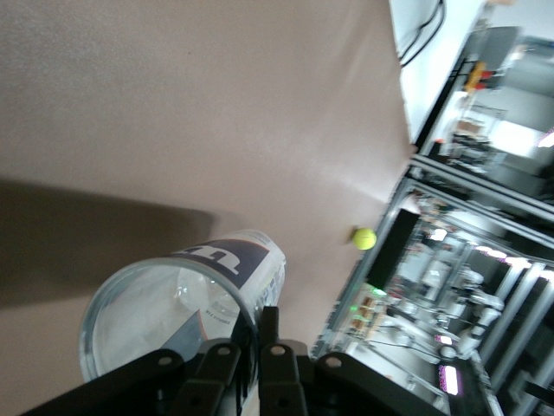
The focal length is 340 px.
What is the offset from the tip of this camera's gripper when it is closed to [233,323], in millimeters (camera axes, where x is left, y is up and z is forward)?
(22, -17, 72)

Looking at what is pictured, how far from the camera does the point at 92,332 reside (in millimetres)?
147

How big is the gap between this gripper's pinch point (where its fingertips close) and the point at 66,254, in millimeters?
136

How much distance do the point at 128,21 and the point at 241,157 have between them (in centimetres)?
16.3

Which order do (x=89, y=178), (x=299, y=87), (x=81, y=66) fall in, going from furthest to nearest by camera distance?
(x=299, y=87), (x=89, y=178), (x=81, y=66)

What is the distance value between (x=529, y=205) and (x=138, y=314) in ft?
5.119

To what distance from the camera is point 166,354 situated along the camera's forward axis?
0.378 ft

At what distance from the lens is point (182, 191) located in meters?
0.276

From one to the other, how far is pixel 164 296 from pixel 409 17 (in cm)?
60.6

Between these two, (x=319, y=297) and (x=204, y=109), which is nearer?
(x=204, y=109)

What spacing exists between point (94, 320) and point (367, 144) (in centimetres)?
64.7

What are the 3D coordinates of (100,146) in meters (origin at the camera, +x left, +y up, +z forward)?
(0.106, 0.039, 0.197)

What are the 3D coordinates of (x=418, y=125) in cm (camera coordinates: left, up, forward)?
(-49.1, 30.6, 118.1)

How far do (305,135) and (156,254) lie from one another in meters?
0.241

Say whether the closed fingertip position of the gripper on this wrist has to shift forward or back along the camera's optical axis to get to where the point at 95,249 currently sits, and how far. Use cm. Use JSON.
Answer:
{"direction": "forward", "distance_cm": 6.2}

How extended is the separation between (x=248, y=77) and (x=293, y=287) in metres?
0.505

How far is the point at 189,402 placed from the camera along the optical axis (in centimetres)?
8.8

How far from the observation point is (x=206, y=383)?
96mm

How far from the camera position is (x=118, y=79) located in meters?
0.188

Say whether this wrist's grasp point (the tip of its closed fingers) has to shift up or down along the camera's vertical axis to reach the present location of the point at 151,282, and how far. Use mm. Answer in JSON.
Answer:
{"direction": "up", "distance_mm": 22}

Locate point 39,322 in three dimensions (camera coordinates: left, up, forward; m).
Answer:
(0.154, -0.071, 0.213)

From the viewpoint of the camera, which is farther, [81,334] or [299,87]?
[299,87]

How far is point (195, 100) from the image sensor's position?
244mm

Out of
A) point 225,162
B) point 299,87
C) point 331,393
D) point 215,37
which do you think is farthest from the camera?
point 299,87

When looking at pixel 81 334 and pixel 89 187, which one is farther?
pixel 89 187

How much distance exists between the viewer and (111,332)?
161 mm

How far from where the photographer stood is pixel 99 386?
0.328ft
